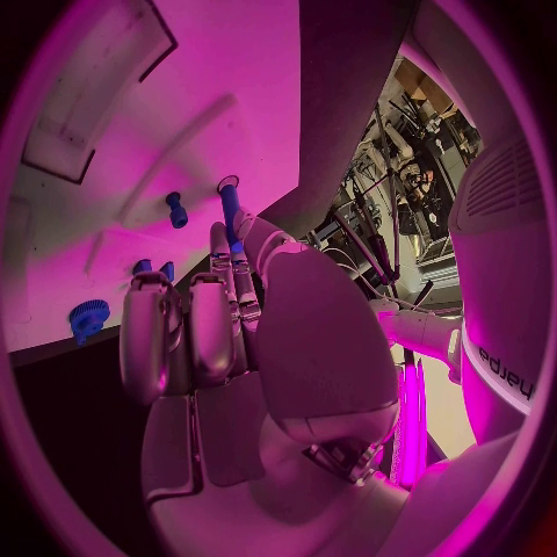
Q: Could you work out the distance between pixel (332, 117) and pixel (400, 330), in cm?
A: about 44.4 centimetres
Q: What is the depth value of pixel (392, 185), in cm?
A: about 47.3 centimetres
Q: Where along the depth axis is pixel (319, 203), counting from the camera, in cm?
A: about 37.1 centimetres
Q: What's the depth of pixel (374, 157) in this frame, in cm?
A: about 180.5 centimetres
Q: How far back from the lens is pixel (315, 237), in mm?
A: about 1238 millimetres
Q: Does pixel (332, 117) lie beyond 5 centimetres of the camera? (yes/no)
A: yes
